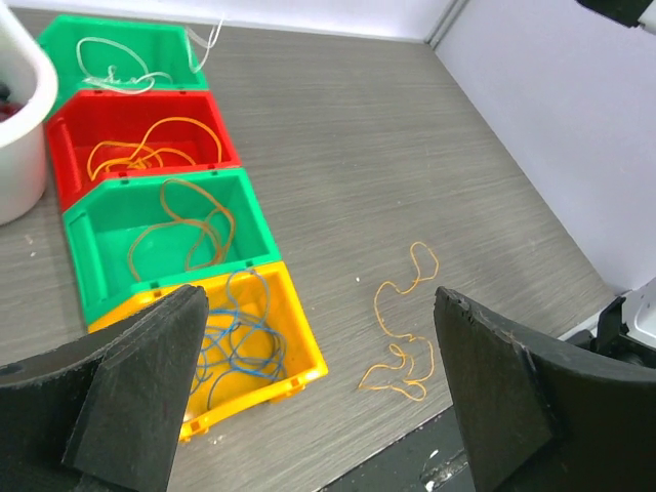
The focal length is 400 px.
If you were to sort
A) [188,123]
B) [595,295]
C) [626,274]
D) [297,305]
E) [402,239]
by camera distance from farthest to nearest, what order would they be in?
1. [626,274]
2. [595,295]
3. [402,239]
4. [188,123]
5. [297,305]

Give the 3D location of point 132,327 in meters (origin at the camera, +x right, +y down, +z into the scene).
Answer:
(-0.050, 0.020, 0.101)

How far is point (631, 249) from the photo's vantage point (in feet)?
2.485

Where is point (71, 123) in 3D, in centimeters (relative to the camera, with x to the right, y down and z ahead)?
(-27.8, -13.5, 43.0)

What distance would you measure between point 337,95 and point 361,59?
0.500 ft

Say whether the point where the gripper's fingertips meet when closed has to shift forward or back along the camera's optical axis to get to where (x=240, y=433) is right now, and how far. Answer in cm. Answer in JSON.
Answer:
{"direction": "forward", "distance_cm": 23.4}

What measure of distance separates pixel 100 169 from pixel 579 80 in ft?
2.752

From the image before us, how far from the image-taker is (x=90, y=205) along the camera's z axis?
37.9 cm

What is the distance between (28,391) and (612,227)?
93.4cm

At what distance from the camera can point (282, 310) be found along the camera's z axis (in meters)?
0.397

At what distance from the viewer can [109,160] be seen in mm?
463

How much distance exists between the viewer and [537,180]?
0.858 meters

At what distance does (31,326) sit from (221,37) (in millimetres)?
538

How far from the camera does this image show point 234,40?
683 mm

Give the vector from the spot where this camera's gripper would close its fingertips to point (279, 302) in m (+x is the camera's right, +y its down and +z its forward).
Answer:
(-0.046, 0.036, 0.249)

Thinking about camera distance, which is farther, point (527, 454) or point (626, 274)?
point (626, 274)

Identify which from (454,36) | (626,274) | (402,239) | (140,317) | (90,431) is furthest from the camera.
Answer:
(454,36)

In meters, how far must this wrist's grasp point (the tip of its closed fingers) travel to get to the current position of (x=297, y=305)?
0.240

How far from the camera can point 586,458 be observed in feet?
0.217

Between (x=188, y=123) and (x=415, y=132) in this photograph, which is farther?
(x=415, y=132)

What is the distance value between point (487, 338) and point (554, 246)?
29.53 inches

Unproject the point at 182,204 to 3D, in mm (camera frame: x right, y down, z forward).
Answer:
(-158, -47, 434)

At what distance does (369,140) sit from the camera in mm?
688

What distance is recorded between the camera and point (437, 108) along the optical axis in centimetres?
83.2

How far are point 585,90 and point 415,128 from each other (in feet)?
1.103

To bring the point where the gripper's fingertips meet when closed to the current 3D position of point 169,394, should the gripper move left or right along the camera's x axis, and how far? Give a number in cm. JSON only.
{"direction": "left", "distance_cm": 4.2}

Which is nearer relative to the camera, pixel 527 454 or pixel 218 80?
pixel 527 454
